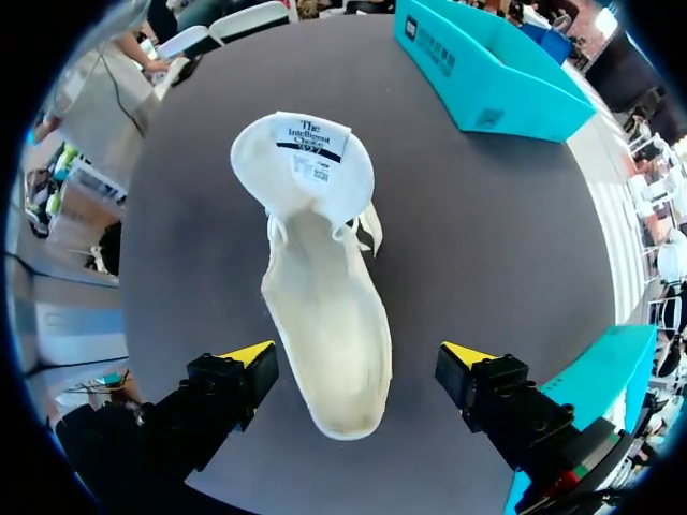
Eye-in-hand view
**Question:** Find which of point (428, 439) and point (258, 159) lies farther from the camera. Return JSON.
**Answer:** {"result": "point (428, 439)"}

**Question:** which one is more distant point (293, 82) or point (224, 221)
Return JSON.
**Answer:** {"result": "point (293, 82)"}

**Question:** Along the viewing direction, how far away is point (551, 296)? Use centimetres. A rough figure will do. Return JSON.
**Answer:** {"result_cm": 24}

